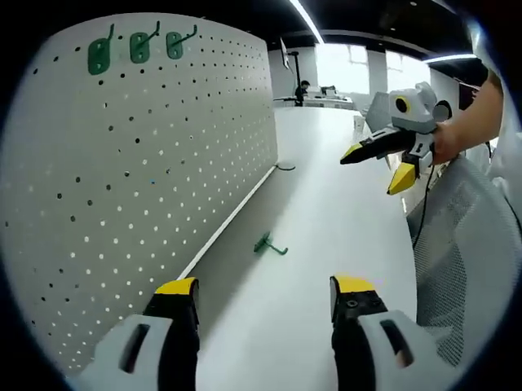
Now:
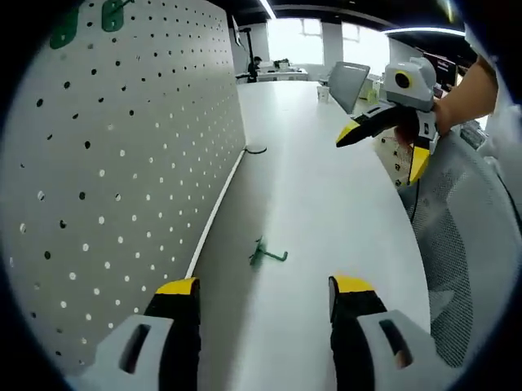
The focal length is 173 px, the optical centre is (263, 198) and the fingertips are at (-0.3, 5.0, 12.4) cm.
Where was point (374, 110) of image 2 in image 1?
[379, 134]
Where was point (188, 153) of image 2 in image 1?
[215, 163]
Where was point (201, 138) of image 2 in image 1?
[229, 152]
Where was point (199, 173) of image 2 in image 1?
[222, 181]
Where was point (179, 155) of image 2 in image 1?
[207, 163]
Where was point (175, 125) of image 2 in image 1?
[207, 139]
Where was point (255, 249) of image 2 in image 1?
[260, 239]
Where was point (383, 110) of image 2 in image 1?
[387, 134]
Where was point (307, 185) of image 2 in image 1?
[321, 199]
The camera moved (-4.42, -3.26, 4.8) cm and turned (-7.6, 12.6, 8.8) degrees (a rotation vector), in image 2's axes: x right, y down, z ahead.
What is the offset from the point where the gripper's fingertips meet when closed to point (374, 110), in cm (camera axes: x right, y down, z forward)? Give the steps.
Match in image 1: (379, 134)
Lens distortion: too large to triangulate
Depth by eye ≈ 19.1 cm
Right of the camera ≈ 16.5 cm
Down from the camera ≈ -13.1 cm
Offset = (right, down, depth) - fingertips = (16.5, -13.1, 19.1) - (-0.3, 5.0, 12.4) = (16.8, -18.1, 6.7) cm
Between the fingers? no
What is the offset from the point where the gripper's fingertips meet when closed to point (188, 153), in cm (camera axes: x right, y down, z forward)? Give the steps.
Match in image 1: (215, 163)
Lens distortion: too large to triangulate
Depth by eye ≈ 20.3 cm
Right of the camera ≈ -9.6 cm
Down from the camera ≈ -5.8 cm
Offset = (right, down, depth) - fingertips = (-9.6, -5.8, 20.3) - (-0.3, 5.0, 12.4) = (-9.3, -10.8, 7.9) cm
Between the fingers? no
